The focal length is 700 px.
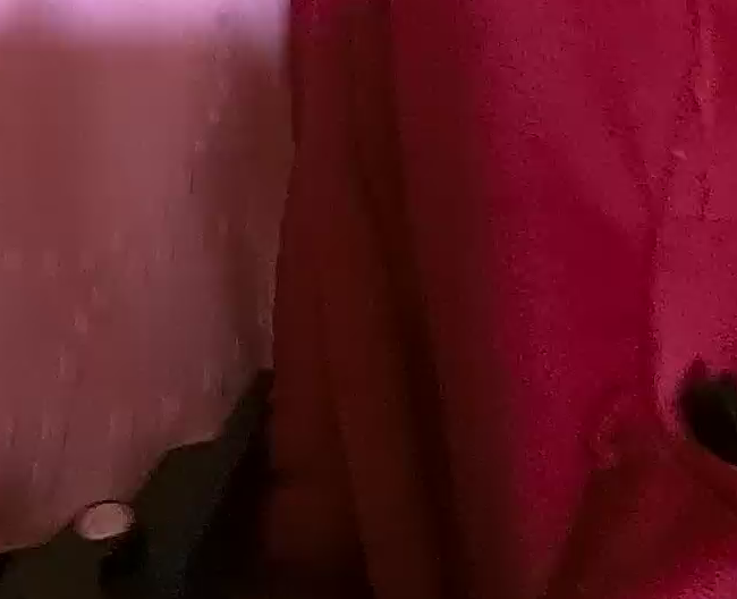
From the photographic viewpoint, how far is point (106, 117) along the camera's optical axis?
0.123 meters

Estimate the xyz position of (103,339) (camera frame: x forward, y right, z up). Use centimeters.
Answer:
(11.1, -4.4, -0.7)

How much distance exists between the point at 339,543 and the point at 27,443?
0.165 ft

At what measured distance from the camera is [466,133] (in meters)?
0.103

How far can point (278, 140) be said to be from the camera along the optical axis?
0.142m

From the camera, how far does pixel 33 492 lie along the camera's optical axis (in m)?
0.096

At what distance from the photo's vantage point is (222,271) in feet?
0.414

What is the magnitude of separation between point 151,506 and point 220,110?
3.22 inches

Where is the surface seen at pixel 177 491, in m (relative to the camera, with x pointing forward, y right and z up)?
(0.089, -0.026, -0.026)

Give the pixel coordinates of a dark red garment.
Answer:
[585, 179]

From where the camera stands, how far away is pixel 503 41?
0.107 metres

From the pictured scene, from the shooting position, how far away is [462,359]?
0.095 meters

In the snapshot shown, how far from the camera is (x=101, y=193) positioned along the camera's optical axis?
118 mm

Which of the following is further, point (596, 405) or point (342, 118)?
point (342, 118)

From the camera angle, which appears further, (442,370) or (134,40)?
(134,40)

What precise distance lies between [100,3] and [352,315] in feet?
0.275

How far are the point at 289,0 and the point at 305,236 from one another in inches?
2.64
